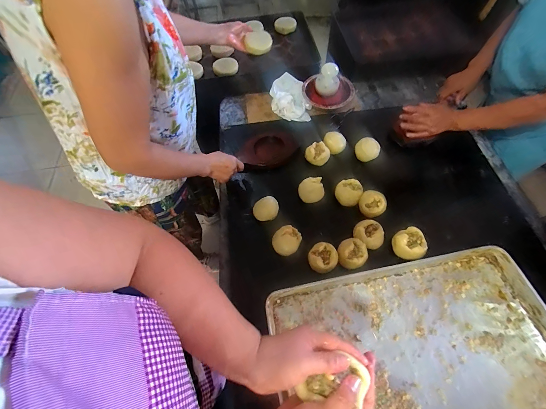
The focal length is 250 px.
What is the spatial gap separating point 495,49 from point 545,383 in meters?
0.921

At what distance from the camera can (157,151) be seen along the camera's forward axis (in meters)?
0.505

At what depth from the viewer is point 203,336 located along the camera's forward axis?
0.306 m

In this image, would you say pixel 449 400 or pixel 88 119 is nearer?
pixel 88 119

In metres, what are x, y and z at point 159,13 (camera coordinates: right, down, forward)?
(-0.236, -0.397, 0.528)

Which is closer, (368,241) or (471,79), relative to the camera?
(368,241)

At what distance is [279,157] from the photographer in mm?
854

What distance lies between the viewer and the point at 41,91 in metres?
0.450

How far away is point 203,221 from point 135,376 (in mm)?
1360

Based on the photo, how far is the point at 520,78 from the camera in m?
0.752

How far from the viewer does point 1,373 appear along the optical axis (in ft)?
0.468

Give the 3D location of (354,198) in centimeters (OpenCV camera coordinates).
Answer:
(23.2, -1.7, 72.9)

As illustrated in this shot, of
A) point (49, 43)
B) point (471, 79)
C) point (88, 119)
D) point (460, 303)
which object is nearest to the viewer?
point (49, 43)

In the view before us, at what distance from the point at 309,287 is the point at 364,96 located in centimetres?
80.1

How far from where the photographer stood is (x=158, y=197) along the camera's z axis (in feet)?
2.328

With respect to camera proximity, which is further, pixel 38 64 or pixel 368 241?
pixel 368 241

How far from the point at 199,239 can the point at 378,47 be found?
1115mm

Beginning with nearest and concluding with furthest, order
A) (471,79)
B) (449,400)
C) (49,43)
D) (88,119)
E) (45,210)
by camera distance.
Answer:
(45,210) → (49,43) → (88,119) → (449,400) → (471,79)

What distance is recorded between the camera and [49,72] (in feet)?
1.360

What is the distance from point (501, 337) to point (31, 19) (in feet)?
3.414

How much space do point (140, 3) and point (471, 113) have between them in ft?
2.802

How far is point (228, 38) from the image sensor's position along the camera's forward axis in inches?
33.64

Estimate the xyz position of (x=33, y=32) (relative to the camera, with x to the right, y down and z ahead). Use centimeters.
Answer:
(-34.4, -24.8, 36.6)
